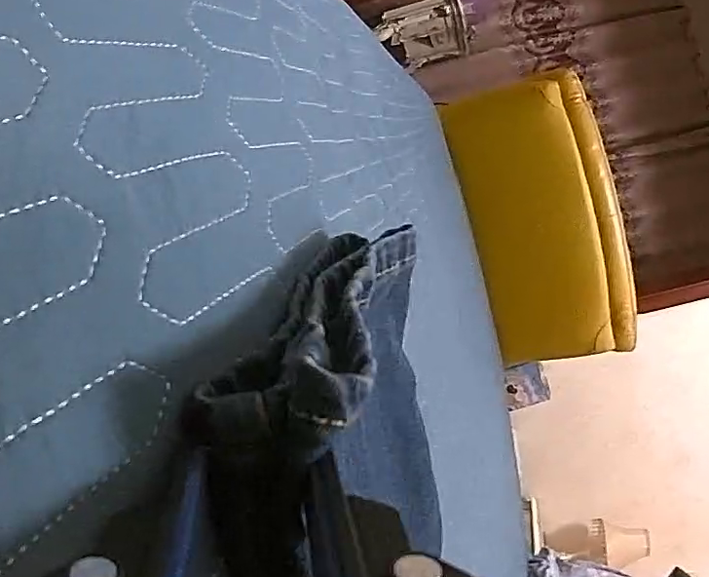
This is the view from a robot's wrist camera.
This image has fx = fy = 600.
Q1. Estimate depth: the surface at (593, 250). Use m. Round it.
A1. 1.6 m

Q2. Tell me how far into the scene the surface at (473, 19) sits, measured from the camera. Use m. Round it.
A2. 2.9 m

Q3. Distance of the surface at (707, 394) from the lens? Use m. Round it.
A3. 2.3 m

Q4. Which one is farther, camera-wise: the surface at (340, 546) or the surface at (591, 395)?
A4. the surface at (591, 395)

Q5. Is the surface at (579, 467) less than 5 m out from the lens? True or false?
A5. true

